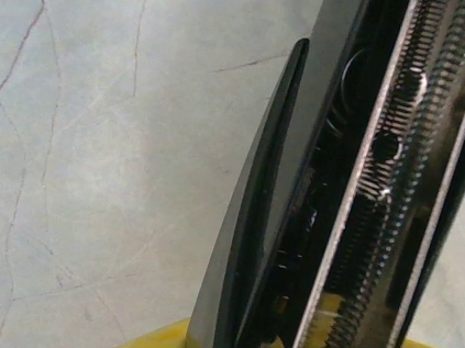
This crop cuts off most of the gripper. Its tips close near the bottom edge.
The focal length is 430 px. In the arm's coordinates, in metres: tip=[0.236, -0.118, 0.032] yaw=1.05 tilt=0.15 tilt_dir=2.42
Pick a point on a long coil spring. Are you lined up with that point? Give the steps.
Long coil spring: pixel (412, 137)
Where the gripper would land: (274, 297)
Error right in the picture ≈ 0.016 m
Error up in the picture ≈ 0.051 m
Picture right, in the arm's axes = (cos(yaw), sin(yaw)) = (cos(1.05), sin(1.05)) = (0.498, 0.867)
Picture up, in the arm's axes = (-sin(yaw), cos(yaw)) = (-0.867, 0.498)
Move = error right × picture right + error up × picture up = 0.016 × (0.498, 0.867) + 0.051 × (-0.867, 0.498) = (-0.036, 0.039) m
Target = tip + move = (0.236, -0.118) + (-0.036, 0.039) = (0.200, -0.079) m
Length of the move = √((-0.036)² + 0.039²) = 0.053 m
Lined up (within 0.02 m)? 0.053 ≥ 0.02, so no
